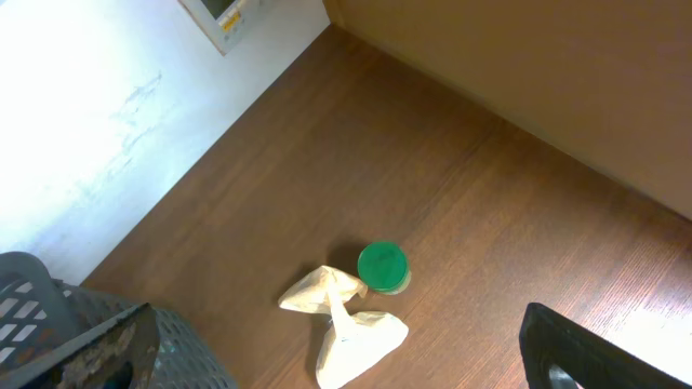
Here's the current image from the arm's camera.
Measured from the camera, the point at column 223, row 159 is 69.3 cm away.
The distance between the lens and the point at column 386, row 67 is 67.6 cm.
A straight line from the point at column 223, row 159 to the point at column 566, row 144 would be 59.6 cm long.
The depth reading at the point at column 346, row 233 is 57.7 cm.
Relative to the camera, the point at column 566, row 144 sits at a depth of 52.3 cm.
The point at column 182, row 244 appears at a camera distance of 64.6 cm.
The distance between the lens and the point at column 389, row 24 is 61.1 cm.
